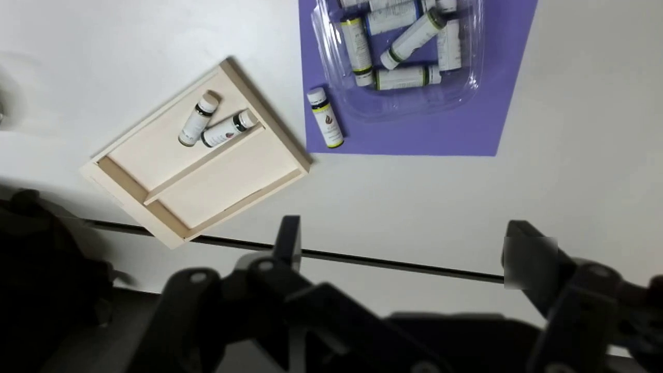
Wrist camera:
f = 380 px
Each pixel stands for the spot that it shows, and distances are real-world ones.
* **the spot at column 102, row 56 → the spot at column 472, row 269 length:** 632mm
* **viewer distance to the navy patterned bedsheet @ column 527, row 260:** not found
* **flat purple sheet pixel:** column 440, row 137
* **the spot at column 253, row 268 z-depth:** 113mm
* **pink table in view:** false
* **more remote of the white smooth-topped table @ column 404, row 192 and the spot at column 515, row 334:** the white smooth-topped table @ column 404, row 192
